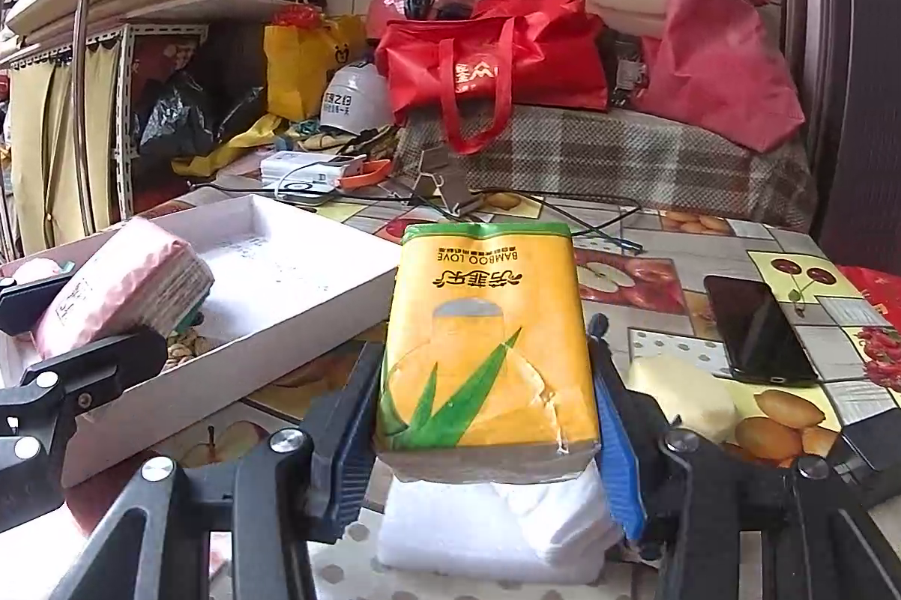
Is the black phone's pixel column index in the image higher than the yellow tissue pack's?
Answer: yes
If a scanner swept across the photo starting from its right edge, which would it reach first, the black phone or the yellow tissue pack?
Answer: the black phone
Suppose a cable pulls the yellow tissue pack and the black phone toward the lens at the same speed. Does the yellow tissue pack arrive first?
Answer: yes
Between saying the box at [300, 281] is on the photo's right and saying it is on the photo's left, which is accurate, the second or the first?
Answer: the second
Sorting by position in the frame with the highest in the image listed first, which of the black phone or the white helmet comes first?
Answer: the white helmet
